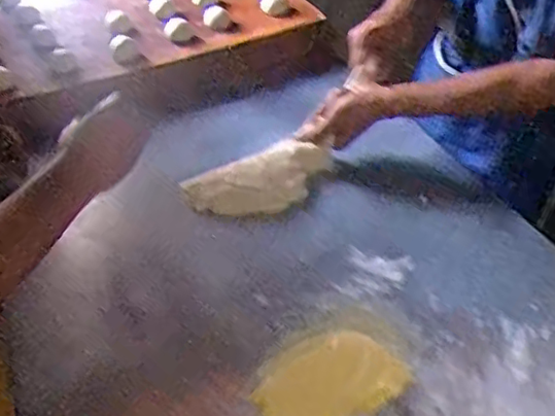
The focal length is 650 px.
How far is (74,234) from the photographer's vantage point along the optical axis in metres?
0.759

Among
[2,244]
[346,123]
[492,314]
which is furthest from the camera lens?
[346,123]

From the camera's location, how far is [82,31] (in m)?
1.182

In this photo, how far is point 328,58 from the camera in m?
1.530

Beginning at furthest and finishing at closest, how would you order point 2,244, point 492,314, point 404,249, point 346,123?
point 346,123, point 404,249, point 492,314, point 2,244

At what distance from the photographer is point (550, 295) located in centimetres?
73.8

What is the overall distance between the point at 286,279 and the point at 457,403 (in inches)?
9.38

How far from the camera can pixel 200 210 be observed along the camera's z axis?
2.827 ft

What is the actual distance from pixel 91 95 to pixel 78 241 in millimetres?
292

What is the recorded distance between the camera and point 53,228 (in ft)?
2.253

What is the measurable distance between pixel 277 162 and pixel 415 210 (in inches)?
7.84

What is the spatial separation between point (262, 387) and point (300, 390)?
1.52 inches

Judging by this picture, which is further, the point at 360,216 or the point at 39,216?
the point at 360,216

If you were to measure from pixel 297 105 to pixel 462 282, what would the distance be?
619 millimetres

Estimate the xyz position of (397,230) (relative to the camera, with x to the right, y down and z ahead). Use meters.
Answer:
(0.154, 0.029, 0.840)

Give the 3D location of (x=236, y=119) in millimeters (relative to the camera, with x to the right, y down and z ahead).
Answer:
(-77, -162, 1196)

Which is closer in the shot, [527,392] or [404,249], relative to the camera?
[527,392]

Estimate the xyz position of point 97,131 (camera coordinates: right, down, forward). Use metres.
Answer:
(-0.214, -0.091, 0.757)

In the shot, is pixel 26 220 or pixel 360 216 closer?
pixel 26 220

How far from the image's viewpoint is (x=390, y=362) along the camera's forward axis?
0.660 meters

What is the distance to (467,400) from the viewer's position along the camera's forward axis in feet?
2.080

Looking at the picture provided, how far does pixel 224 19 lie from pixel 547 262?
27.89 inches

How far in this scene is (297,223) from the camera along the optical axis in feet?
2.781
